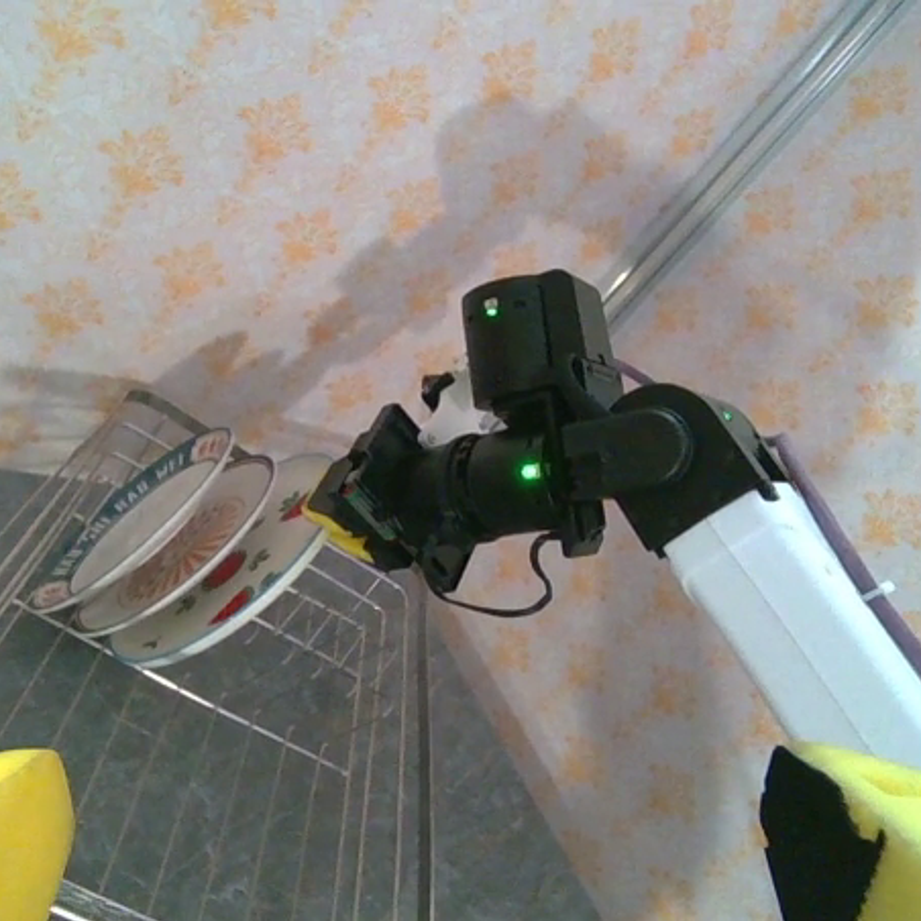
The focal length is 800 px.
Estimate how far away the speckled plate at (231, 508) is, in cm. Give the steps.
Real size ≈ 15.9 cm
Edges: (98, 635), (274, 467)
Size in pixels = √((274 - 98)² + (635 - 467)²) = 243 px
Distance = focal length · real size / size in pixels = 800 · 15.9 / 243 = 52.3 cm
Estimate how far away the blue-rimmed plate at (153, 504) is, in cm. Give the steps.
Real size ≈ 17.7 cm
Edges: (47, 611), (227, 430)
Size in pixels = √((227 - 47)² + (611 - 430)²) = 255 px
Distance = focal length · real size / size in pixels = 800 · 17.7 / 255 = 55.5 cm
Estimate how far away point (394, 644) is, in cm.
81.3
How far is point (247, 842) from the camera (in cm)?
54.7
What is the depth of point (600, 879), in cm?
79.0
